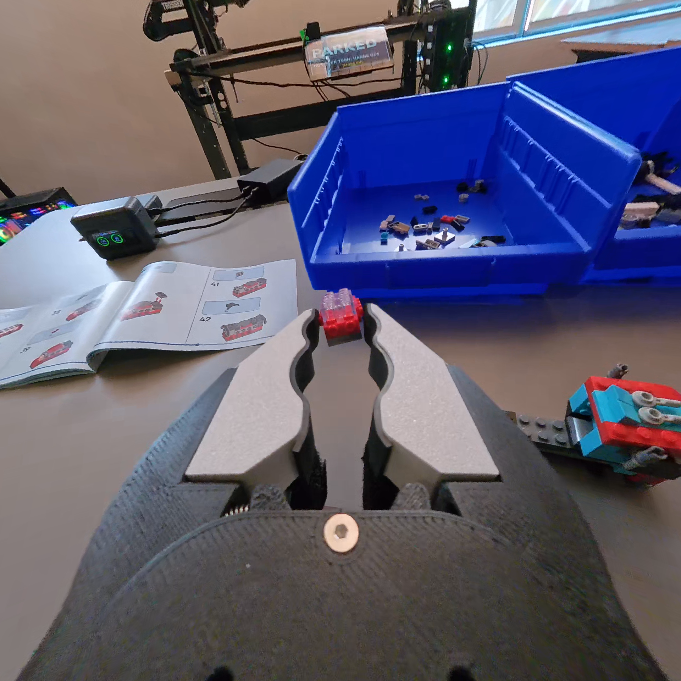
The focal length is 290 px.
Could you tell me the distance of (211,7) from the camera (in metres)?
1.258

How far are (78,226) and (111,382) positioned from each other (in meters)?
0.268

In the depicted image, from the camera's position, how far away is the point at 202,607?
0.138 feet

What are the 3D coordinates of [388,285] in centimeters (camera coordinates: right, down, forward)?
(4.0, -4.5, 23.5)

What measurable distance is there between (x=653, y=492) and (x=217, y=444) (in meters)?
0.202

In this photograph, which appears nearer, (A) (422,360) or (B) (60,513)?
(A) (422,360)

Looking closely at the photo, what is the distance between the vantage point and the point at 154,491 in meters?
0.060

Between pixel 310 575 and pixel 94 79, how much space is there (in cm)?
300.6

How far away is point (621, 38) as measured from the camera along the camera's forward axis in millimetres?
1498

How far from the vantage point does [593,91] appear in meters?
0.343

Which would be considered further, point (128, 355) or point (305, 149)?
point (305, 149)

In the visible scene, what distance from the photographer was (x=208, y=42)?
1212mm

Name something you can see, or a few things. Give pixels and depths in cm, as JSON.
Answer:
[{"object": "blue bin", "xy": [442, 274], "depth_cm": 21.9}, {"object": "open instruction booklet", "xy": [166, 309], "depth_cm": 24.8}, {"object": "black charger box", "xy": [114, 228], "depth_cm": 35.8}]

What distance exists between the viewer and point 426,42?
3.522ft

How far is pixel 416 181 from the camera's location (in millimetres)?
419

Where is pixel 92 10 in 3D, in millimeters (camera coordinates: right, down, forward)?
(-1453, -1934, 1676)

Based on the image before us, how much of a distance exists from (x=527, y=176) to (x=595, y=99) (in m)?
0.203

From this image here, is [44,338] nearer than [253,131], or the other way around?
[44,338]
